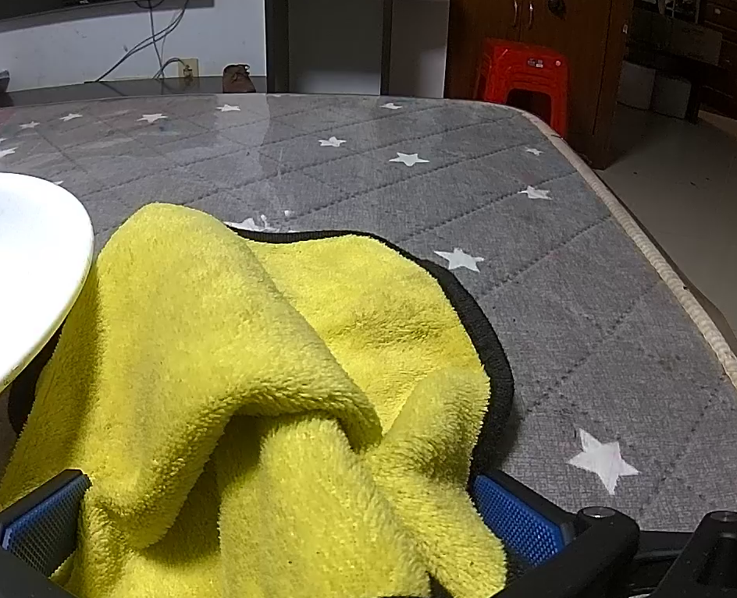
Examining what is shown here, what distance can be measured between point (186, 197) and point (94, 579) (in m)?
0.245

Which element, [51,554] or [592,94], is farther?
[592,94]

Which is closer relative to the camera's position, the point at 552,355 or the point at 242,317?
the point at 242,317

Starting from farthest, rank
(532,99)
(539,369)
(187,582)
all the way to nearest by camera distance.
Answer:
(532,99) → (539,369) → (187,582)

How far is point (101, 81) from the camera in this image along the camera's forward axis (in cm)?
211.5

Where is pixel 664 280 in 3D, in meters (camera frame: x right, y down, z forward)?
(0.153, -0.011, 0.272)

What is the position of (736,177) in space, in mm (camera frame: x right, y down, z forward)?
(2028, -677, 2676)

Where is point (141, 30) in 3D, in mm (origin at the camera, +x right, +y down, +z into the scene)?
(-857, -1082, 2013)

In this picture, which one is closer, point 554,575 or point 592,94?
point 554,575

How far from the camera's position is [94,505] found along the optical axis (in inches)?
3.99

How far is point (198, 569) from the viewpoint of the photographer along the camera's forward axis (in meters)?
0.103

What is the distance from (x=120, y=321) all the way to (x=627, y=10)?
247.9 cm

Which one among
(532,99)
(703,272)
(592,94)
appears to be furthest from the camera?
(592,94)

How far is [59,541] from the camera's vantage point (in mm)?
91

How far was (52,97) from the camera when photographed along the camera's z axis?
1951 millimetres

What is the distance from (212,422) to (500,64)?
197.4 centimetres

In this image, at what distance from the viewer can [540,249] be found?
0.284 meters

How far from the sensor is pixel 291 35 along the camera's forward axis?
1.924m

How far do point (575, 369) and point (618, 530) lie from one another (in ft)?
0.429

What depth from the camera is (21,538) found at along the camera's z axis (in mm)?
79

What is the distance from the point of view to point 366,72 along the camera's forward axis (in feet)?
6.676

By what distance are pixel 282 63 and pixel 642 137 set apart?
2.100 m

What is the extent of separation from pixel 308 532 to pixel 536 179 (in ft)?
1.052
